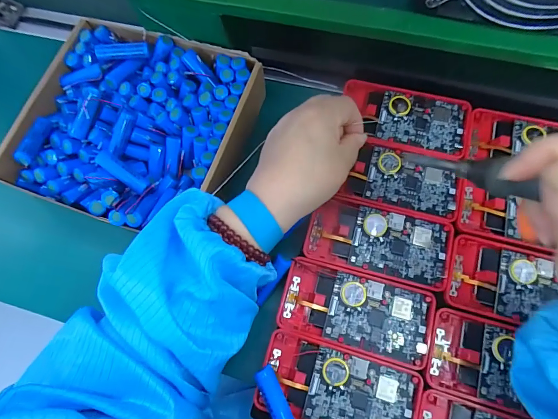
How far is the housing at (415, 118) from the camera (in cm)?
34.1
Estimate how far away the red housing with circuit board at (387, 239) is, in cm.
31.0
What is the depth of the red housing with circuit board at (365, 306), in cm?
29.3
